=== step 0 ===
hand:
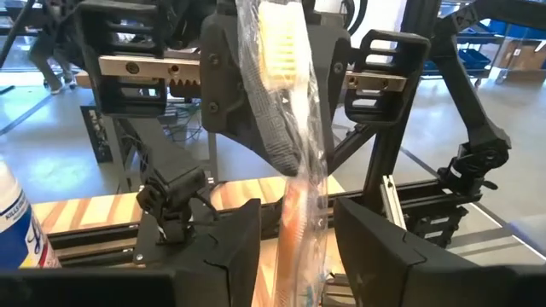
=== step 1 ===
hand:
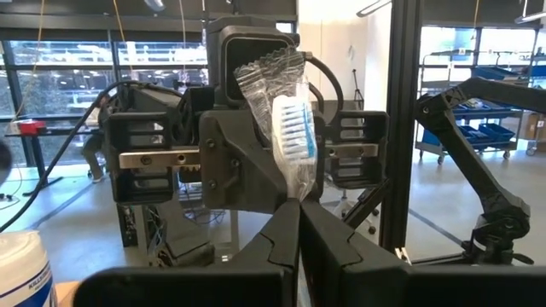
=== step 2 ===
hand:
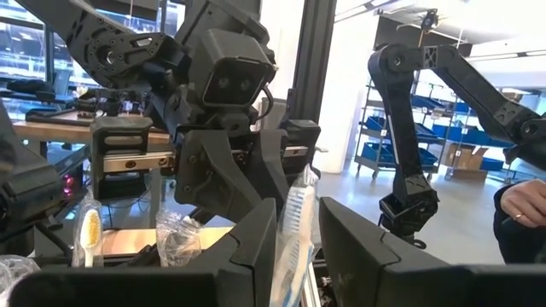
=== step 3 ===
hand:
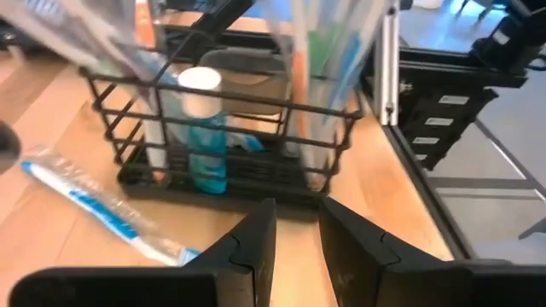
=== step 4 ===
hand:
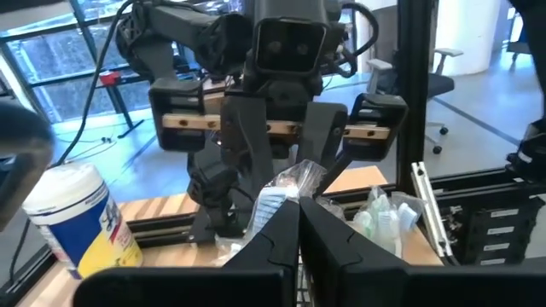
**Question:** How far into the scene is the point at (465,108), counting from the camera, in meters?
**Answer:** 2.94 metres

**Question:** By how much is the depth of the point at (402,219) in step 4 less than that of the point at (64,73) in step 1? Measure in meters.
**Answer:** 3.70 metres

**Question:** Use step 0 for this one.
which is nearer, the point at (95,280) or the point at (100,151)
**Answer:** the point at (95,280)

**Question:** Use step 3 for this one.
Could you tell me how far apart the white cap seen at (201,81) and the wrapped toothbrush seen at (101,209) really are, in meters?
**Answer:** 0.12 metres

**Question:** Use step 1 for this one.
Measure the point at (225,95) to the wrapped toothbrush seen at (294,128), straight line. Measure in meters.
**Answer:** 0.09 metres

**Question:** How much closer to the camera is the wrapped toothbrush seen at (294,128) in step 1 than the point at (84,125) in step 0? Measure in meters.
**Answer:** 2.68 metres

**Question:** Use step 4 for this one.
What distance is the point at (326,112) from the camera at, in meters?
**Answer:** 0.19 metres

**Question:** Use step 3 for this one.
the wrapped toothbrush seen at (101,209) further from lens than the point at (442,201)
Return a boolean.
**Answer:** false

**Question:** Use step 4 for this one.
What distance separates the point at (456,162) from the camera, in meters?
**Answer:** 2.10 metres

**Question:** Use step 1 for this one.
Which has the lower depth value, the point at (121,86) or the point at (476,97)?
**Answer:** the point at (121,86)

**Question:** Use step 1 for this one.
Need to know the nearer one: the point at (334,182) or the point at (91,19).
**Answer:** the point at (334,182)

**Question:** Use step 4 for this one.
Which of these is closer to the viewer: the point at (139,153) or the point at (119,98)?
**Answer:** the point at (139,153)

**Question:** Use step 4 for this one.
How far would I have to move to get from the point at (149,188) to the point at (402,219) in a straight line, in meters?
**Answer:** 2.63 metres

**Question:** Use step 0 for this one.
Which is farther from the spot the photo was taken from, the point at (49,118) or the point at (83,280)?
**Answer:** the point at (49,118)

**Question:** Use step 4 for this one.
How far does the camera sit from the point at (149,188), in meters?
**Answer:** 2.54 metres

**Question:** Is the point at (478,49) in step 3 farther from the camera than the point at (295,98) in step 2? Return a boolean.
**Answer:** true

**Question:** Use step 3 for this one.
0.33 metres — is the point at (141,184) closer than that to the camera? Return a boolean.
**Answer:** true

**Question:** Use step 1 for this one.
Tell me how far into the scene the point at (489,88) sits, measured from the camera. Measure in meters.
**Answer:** 0.50 metres

